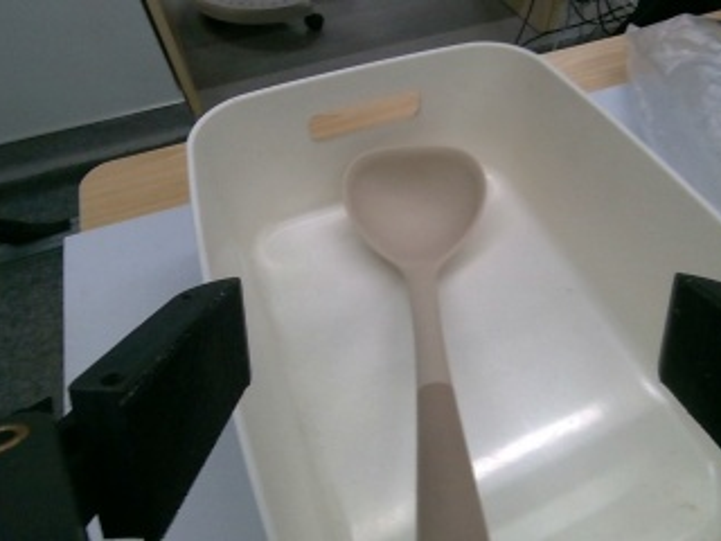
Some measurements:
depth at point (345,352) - 0.273 m
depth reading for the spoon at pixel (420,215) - 0.307 m
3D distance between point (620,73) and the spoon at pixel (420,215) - 0.294 m
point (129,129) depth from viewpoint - 1.357 m
